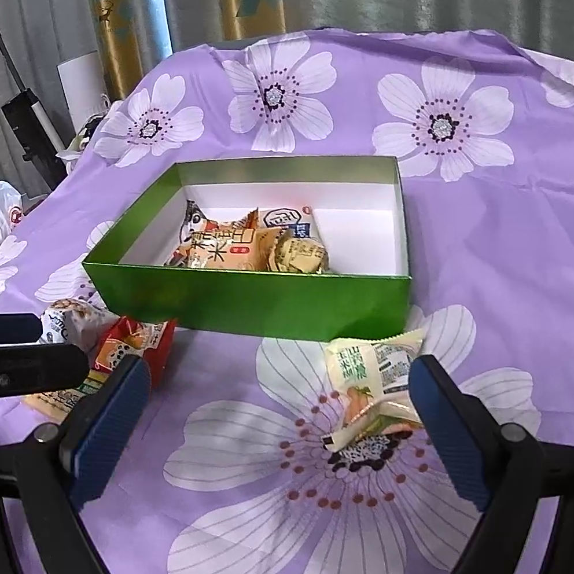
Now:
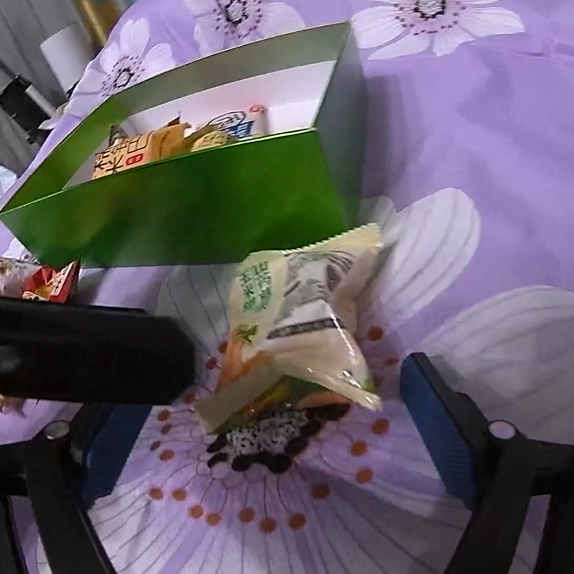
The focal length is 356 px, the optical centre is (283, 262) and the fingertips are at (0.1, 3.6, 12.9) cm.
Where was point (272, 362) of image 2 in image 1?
[378, 408]
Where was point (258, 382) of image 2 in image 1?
[367, 420]
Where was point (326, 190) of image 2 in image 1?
[397, 306]
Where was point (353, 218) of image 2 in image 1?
[403, 319]
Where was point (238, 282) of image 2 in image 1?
[335, 358]
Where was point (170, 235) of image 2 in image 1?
[264, 318]
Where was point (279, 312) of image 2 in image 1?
[382, 379]
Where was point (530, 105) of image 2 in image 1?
[512, 240]
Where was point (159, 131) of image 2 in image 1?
[259, 230]
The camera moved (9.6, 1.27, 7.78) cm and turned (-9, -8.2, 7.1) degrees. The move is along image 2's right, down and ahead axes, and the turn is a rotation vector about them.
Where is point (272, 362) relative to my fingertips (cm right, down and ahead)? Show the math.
Same point in image 1: (378, 408)
Lens distortion: too large to triangulate
Estimated depth: about 10.9 cm
Right of the camera = (x - centre x) * depth / focal length = (272 - 283) * 10.9 / 356 = -0.3 cm
Down from the camera = (y - centre y) * depth / focal length = (362 - 262) * 10.9 / 356 = 3.1 cm
Offset = (right, down, depth) - fingertips = (-0.3, 3.1, 10.9) - (0.1, 3.6, 12.9) = (-0.4, -0.5, -2.0) cm
Would the fingertips close on that exact spot? maybe
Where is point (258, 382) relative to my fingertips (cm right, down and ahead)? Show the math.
Same point in image 1: (367, 420)
Lens distortion: too large to triangulate
Estimated depth: about 11.3 cm
Right of the camera: about -0.8 cm
Down from the camera: about 4.0 cm
Offset = (right, down, depth) - fingertips = (-0.8, 4.0, 11.3) - (0.1, 3.6, 12.9) = (-0.9, 0.4, -1.6) cm
Would the fingertips close on that exact spot? yes
